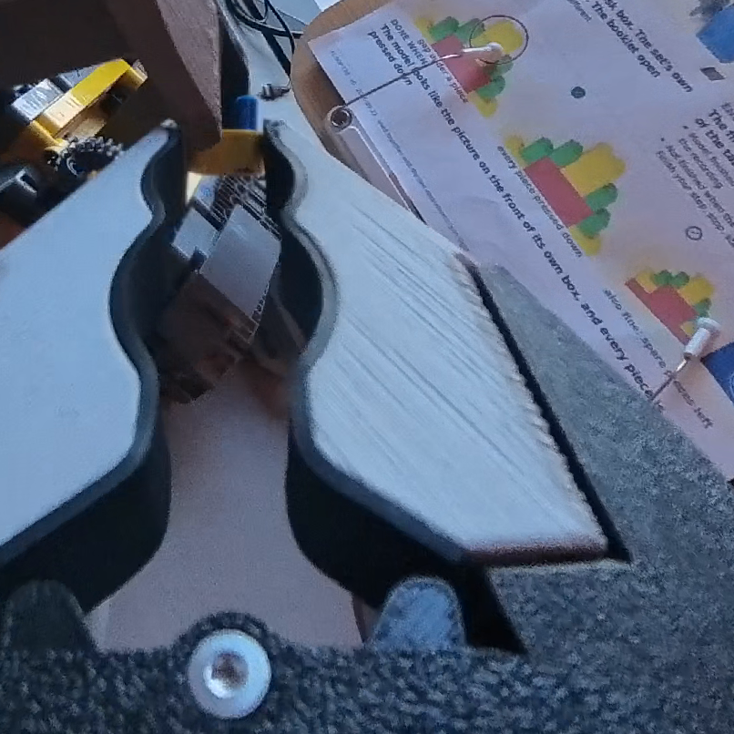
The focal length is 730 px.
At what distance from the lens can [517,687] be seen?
60 mm

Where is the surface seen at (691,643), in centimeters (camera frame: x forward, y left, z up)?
(6.9, -2.4, -2.0)

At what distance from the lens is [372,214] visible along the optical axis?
10.7 cm

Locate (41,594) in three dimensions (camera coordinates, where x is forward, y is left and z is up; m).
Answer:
(0.061, 0.027, -0.018)

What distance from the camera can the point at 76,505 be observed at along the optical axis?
0.067 meters

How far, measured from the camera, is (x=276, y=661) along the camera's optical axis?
0.058 metres

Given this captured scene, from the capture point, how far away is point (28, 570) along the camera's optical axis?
6.4cm

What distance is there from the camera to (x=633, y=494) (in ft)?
0.259

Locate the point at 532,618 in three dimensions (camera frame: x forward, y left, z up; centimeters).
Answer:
(6.8, -1.2, -1.9)

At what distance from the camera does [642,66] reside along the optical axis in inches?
14.79

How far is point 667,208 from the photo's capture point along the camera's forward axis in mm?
368

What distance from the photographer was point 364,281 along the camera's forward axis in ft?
0.315
